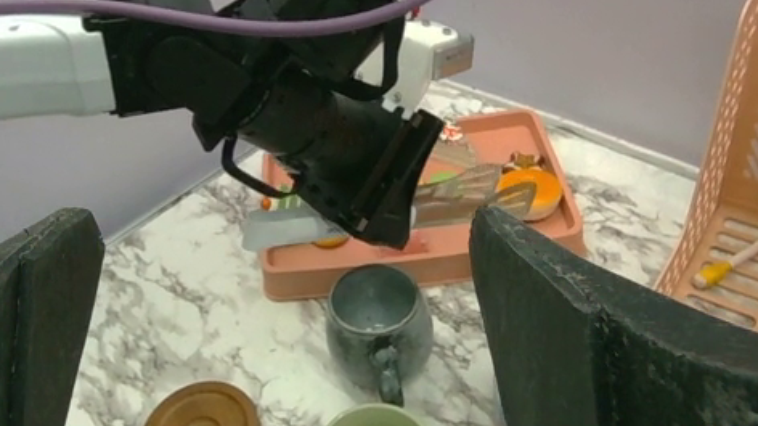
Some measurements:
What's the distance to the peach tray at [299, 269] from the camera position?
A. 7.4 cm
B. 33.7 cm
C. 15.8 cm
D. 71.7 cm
D.
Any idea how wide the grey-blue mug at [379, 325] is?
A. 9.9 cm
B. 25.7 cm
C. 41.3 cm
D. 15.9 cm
A.
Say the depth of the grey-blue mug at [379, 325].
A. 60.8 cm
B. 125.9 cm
A.
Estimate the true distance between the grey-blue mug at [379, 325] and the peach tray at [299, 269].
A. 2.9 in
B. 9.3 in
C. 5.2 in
C.
